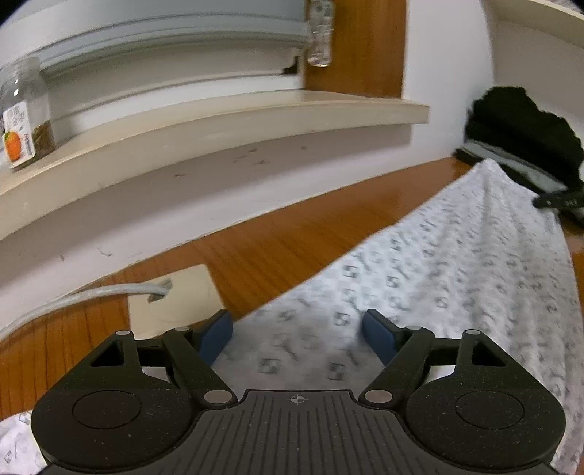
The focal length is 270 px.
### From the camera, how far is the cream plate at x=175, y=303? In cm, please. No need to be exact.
17 cm

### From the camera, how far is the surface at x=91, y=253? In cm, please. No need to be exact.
17 cm

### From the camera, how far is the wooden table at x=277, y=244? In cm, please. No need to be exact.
23 cm

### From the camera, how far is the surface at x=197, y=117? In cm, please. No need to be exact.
15 cm

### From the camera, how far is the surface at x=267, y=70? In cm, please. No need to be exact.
29 cm

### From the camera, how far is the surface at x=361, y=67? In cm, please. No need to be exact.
25 cm

